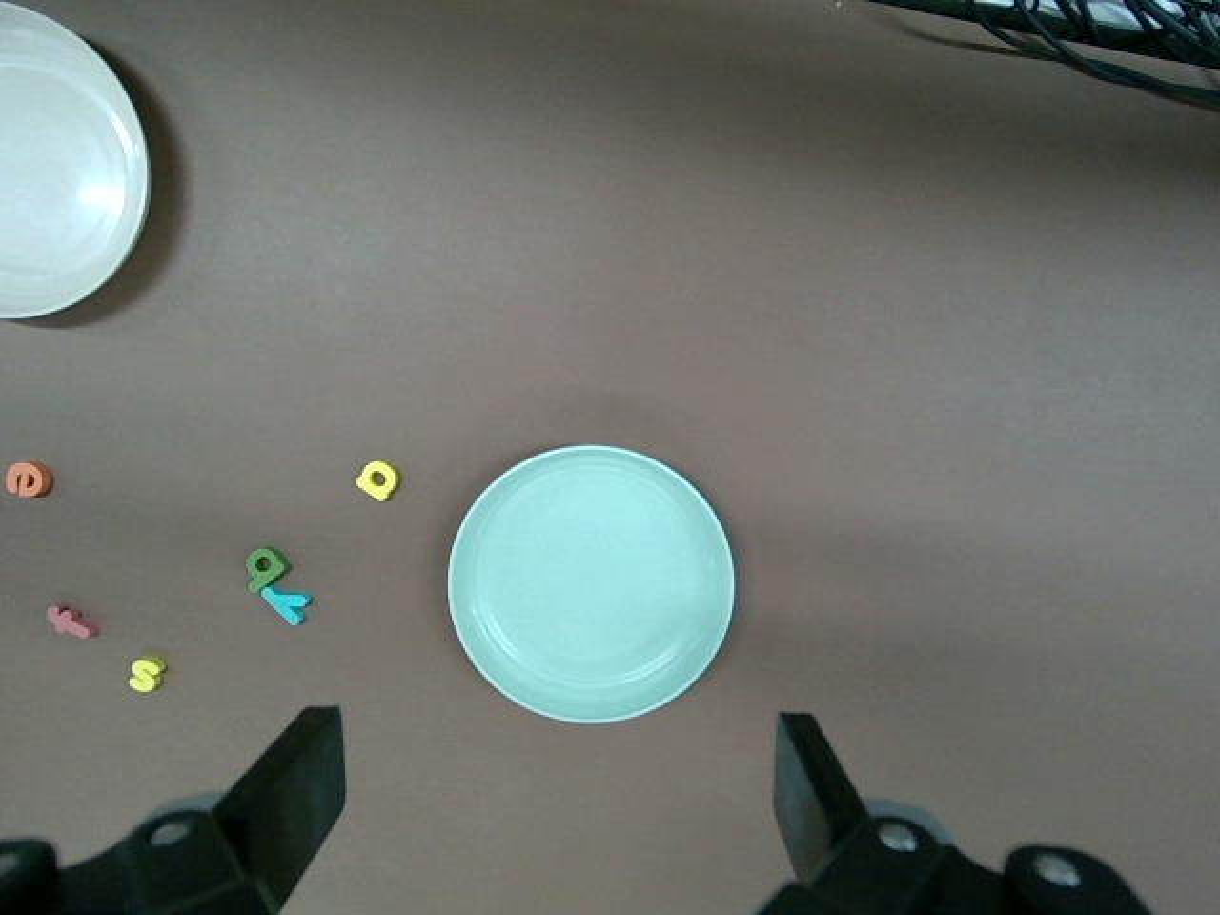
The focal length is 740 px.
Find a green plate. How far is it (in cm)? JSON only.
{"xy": [593, 586], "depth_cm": 53.5}
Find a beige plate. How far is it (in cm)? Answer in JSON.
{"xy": [48, 161], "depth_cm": 49.9}
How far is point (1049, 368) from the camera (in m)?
0.518
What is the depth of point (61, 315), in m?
0.519
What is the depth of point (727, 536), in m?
0.534
